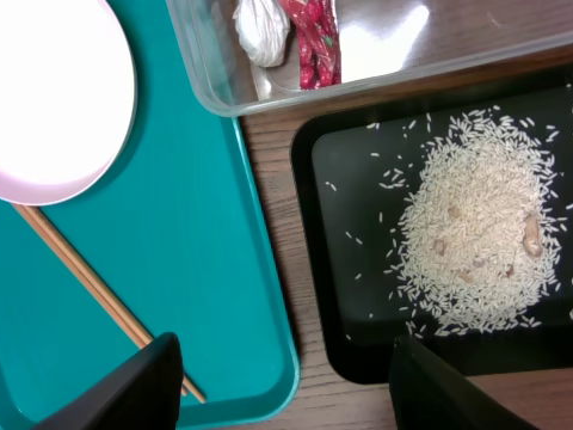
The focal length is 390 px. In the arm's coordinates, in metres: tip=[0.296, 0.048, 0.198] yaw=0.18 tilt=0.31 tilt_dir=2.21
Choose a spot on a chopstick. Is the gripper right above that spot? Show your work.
Chopstick: pixel (133, 327)
Where the gripper would land: (323, 219)
Gap right in the image ≈ -0.160 m
Gap up in the image ≈ -0.098 m
Image right, in the arm's axes = (cos(yaw), sin(yaw)) = (cos(0.18), sin(0.18)) = (0.984, 0.179)
Image up, in the arm's axes = (-sin(yaw), cos(yaw)) = (-0.179, 0.984)
Move = gap right × image right + gap up × image up = -0.160 × (0.984, 0.179) + (-0.098) × (-0.179, 0.984) = (-0.140, -0.125) m
Target = tip + move = (0.296, 0.048) + (-0.140, -0.125) = (0.156, -0.077) m
Length of the move = √((-0.140)² + (-0.125)²) = 0.188 m
Lined up (within 0.02 m)? 0.188 ≥ 0.02, so no
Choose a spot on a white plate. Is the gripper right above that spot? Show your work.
White plate: pixel (29, 79)
Where the gripper would land: (323, 219)
Gap right in the image ≈ -0.241 m
Gap up in the image ≈ 0.109 m
Image right, in the arm's axes = (cos(yaw), sin(yaw)) = (cos(0.18), sin(0.18)) = (0.984, 0.179)
Image up, in the arm's axes = (-sin(yaw), cos(yaw)) = (-0.179, 0.984)
Move = gap right × image right + gap up × image up = -0.241 × (0.984, 0.179) + 0.109 × (-0.179, 0.984) = (-0.257, 0.064) m
Target = tip + move = (0.296, 0.048) + (-0.257, 0.064) = (0.039, 0.112) m
Length of the move = √((-0.257)² + 0.064²) = 0.265 m
Lined up (within 0.02 m)? 0.265 ≥ 0.02, so no
